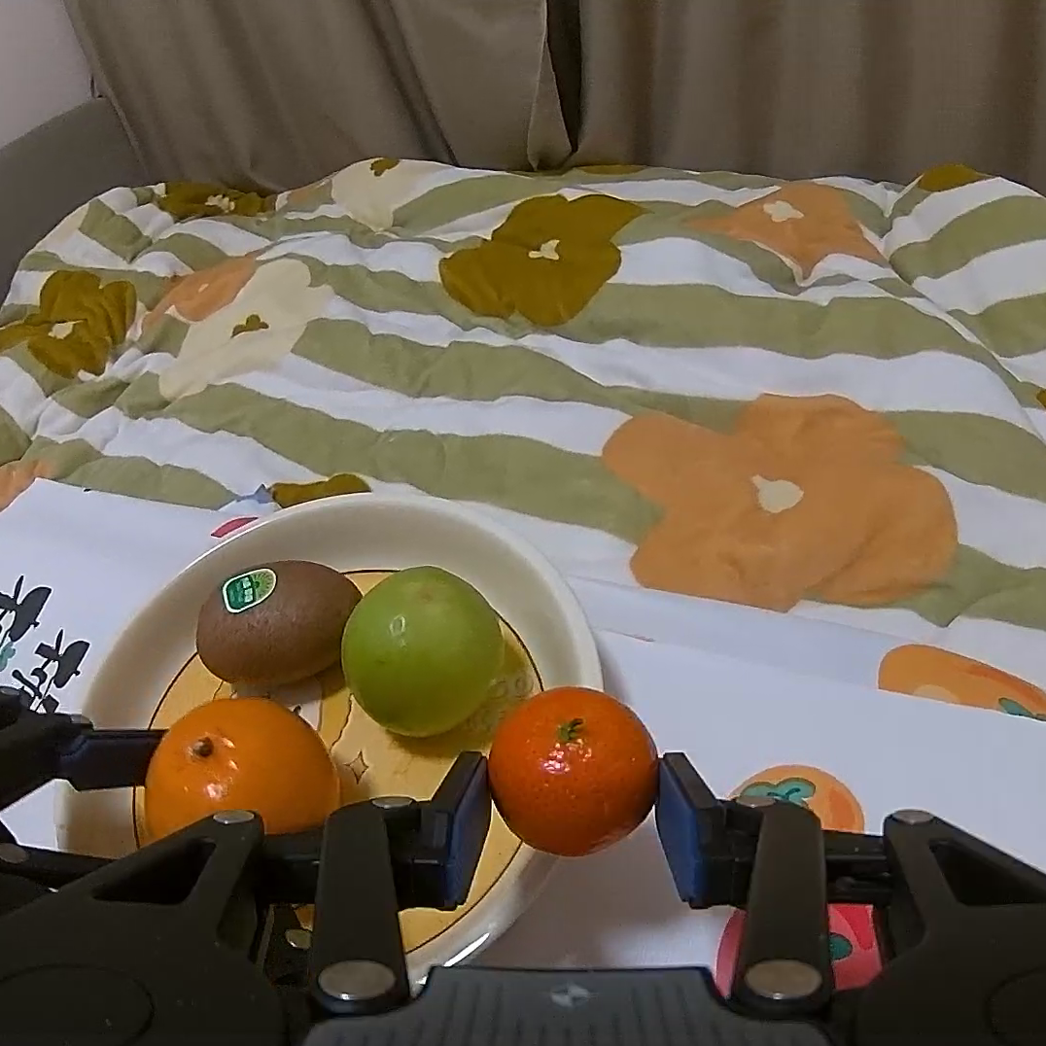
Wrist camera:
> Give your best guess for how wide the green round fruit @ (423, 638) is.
53 mm.
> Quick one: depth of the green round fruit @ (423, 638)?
212 mm.
